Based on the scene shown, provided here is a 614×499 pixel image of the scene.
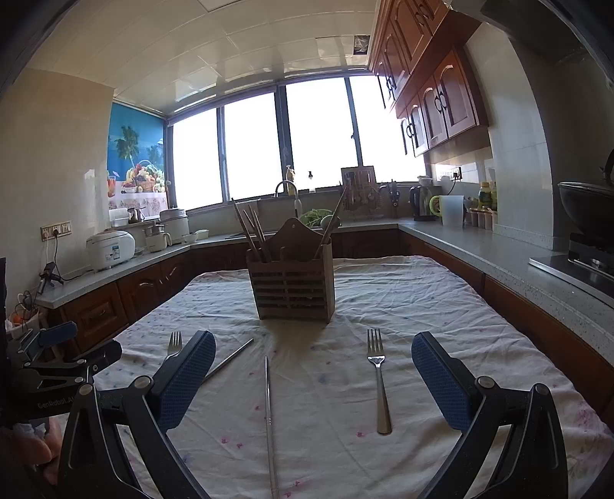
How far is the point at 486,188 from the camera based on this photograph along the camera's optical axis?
0.989m

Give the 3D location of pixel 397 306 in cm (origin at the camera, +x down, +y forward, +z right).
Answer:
(8.3, 42.9, 16.5)

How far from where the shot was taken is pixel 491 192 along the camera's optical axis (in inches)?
38.08

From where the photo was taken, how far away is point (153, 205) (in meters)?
1.910

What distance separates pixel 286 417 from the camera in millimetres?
209

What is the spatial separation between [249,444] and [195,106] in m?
2.869

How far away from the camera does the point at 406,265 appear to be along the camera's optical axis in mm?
655

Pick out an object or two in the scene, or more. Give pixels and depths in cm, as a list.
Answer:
- wooden utensil holder (292, 286): 41.3 cm
- cloth-covered counter (422, 307): 40.8 cm

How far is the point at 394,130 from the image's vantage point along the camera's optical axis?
183.2 cm

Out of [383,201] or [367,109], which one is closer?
[383,201]

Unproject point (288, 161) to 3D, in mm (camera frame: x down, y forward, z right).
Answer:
(-939, 2019, -218)

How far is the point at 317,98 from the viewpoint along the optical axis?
73.54 inches

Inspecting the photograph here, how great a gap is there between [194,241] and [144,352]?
153.4 cm

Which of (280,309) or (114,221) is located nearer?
(280,309)

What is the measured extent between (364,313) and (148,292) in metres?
1.230

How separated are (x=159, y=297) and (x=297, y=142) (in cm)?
173.3

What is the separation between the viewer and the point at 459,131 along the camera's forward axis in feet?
2.703
